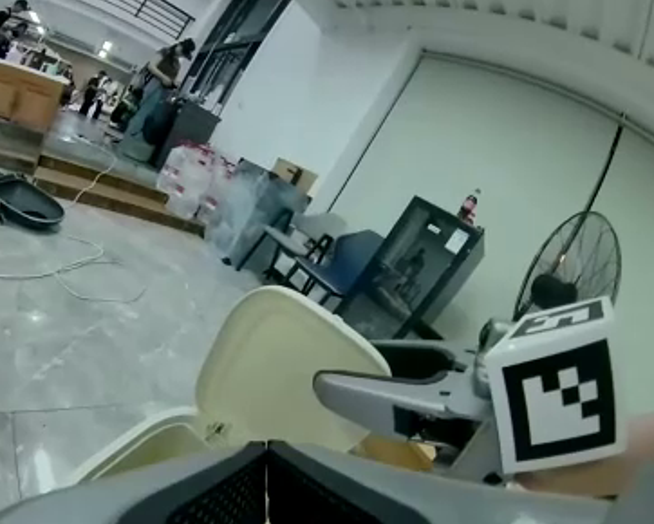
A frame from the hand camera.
What's the camera depth reading for the spot at pixel (170, 192)?
[1] 217 cm
[2] 322 cm
Answer: 1
how far past the spot at pixel (391, 264) is the spot at pixel (356, 149), depth-wise
[1] 108 cm
[2] 237 cm
[3] 49 cm
Answer: 1
I'm checking: the spot at pixel (311, 203) further than 600 cm from the camera?
[1] Yes
[2] No
Answer: 2
Estimate the camera's range to the spot at pixel (186, 156).
[1] 152 cm
[2] 217 cm
Answer: 2
How far does the spot at pixel (297, 76) sit from the spot at pixel (170, 192)?
[1] 418 cm
[2] 197 cm
[3] 93 cm
[4] 889 cm
Answer: 2
What distance is there between the spot at pixel (311, 203) and the spot at pixel (22, 253)?
[1] 46 cm
[2] 209 cm
[3] 98 cm
[4] 21 cm
Answer: 2
